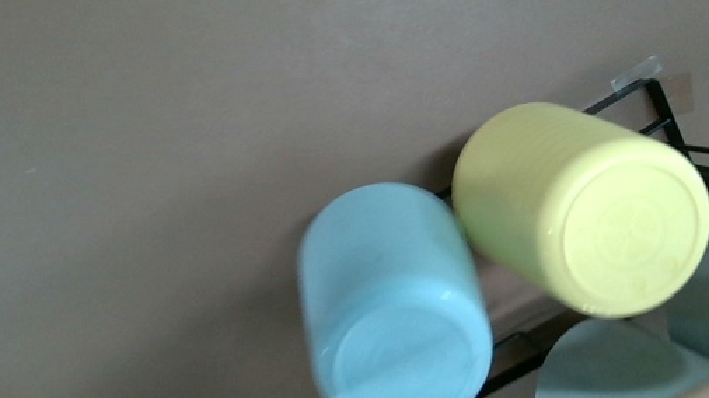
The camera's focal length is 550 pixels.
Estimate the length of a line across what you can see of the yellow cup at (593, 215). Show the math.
Actual span ≈ 9.9 cm
Edges: (459, 159), (699, 260)
Span in the image = √((699 − 459)² + (260 − 159)²) = 260 px
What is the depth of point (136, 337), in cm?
32.8
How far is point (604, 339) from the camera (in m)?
0.253
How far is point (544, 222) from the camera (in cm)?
16.5
